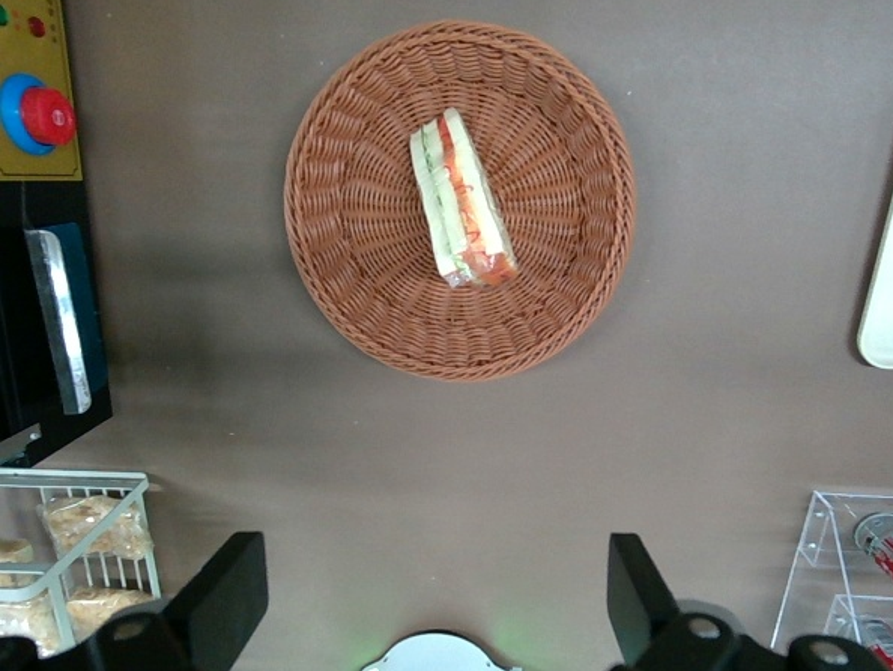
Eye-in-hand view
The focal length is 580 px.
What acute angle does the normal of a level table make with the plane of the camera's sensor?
73°
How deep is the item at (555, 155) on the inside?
0.043 m
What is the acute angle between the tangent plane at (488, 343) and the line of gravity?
47°
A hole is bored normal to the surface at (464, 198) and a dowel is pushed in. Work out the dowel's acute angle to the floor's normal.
44°
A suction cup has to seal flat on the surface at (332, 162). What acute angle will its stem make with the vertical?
53°
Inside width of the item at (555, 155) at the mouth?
0.276 m
